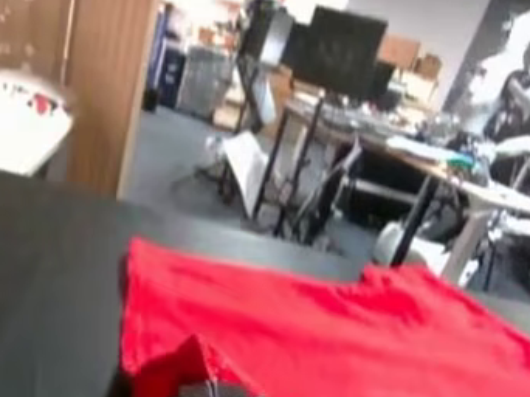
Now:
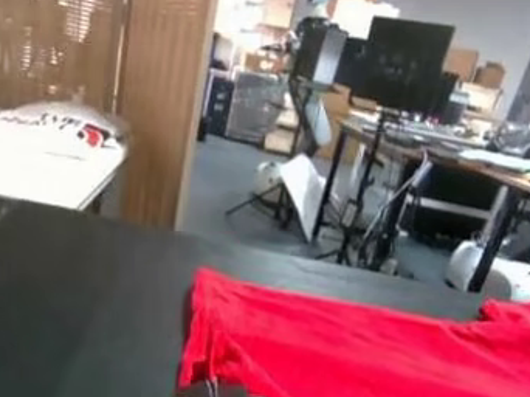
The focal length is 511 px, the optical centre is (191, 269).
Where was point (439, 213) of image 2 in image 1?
[372, 195]
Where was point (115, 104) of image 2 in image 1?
[64, 73]
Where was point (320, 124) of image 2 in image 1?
[265, 103]
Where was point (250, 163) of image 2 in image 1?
[197, 137]
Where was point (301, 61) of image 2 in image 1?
[249, 40]
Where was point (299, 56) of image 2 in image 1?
[248, 36]
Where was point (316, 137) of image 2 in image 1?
[262, 115]
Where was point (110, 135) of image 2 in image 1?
[58, 105]
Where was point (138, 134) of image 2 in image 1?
[85, 105]
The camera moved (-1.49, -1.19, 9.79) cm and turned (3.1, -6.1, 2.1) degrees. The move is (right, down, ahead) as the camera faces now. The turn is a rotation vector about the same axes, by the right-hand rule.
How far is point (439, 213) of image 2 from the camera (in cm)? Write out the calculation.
Same point in image 1: (372, 195)
Lens distortion: small
Corrected for the turn = (372, 195) rotated by (-3.1, 6.1, -2.1) degrees = (432, 213)
Parallax in x = 432 − 439 = -7 px, too small to triangulate
Estimated depth ≈ 375.2 cm
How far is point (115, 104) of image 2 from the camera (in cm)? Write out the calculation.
Same point in image 1: (64, 73)
Lens distortion: small
Corrected for the turn = (64, 73) rotated by (-3.1, 6.1, -2.1) degrees = (116, 111)
Parallax in y = 111 − 104 = 7 px, too small to triangulate
Estimated depth ≈ 132.5 cm
